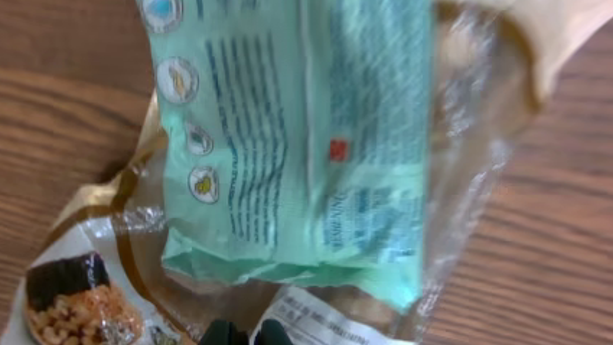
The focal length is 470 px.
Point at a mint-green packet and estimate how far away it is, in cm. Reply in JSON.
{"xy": [284, 2], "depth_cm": 10.6}
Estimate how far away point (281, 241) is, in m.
0.132
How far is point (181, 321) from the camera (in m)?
0.156
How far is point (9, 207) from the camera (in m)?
0.192
